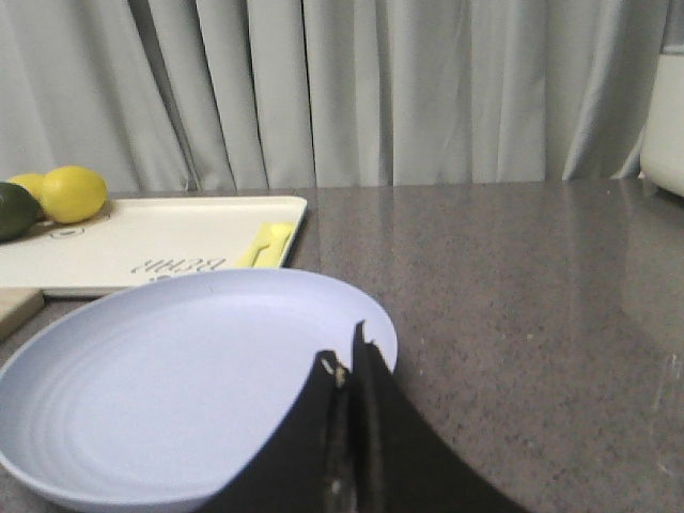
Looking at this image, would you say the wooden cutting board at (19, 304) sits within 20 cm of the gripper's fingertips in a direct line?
no
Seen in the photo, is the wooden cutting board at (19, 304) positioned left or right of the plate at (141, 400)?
left
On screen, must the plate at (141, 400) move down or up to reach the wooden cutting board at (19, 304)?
up
